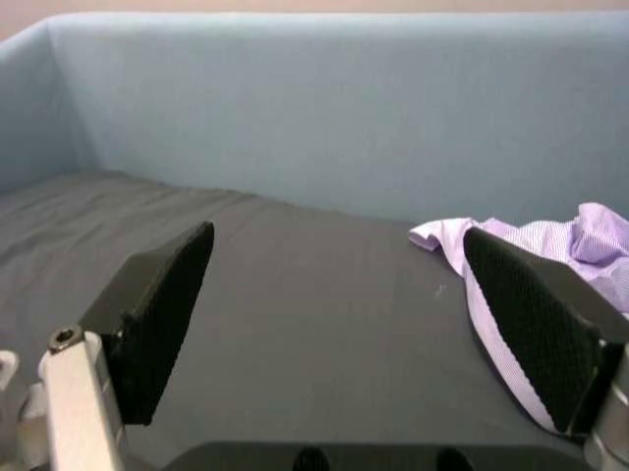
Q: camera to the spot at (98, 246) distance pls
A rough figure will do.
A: About 0.64 metres
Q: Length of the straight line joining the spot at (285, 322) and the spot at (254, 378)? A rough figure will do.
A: About 0.09 metres
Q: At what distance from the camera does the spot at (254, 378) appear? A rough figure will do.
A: About 0.41 metres
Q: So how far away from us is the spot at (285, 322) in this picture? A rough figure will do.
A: About 0.48 metres
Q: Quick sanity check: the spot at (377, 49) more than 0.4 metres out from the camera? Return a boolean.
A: True
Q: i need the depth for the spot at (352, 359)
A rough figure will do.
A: About 0.43 metres
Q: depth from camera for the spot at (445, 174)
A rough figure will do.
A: About 0.77 metres
